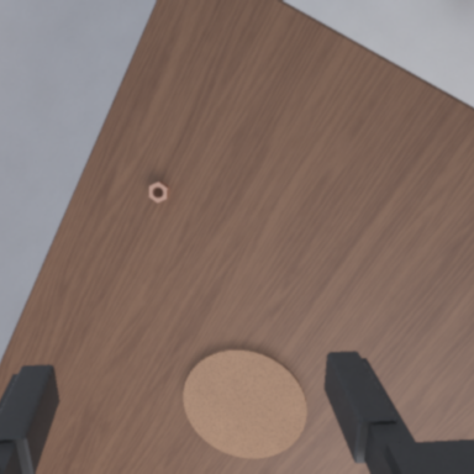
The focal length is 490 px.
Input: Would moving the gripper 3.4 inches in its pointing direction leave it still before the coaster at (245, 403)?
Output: Yes.
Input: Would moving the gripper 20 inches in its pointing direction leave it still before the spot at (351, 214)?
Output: No.
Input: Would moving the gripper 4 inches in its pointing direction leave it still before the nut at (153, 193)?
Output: Yes.
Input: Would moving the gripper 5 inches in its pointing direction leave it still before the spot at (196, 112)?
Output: Yes.
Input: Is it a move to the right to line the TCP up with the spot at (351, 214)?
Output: Yes.
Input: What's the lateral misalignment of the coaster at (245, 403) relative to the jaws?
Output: Right 0.043 metres.
